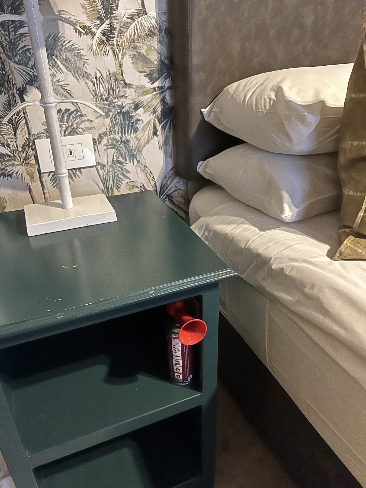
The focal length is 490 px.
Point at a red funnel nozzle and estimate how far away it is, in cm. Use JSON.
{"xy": [187, 324], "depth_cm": 98.4}
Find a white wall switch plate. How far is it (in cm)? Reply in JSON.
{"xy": [70, 152], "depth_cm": 127.4}
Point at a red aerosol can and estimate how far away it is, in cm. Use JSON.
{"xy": [183, 341], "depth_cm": 97.7}
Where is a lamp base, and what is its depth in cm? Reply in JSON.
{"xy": [68, 218], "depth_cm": 113.8}
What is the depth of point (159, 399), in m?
1.064
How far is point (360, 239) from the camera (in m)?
1.018
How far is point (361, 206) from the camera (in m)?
1.028
